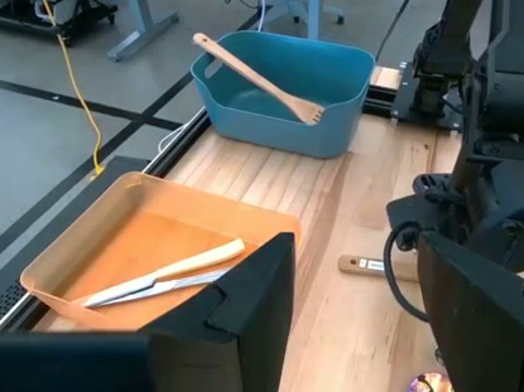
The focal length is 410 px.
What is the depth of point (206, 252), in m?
0.512
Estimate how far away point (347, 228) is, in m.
0.568
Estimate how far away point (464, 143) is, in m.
0.356
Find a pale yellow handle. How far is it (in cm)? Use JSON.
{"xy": [221, 253], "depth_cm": 50.9}
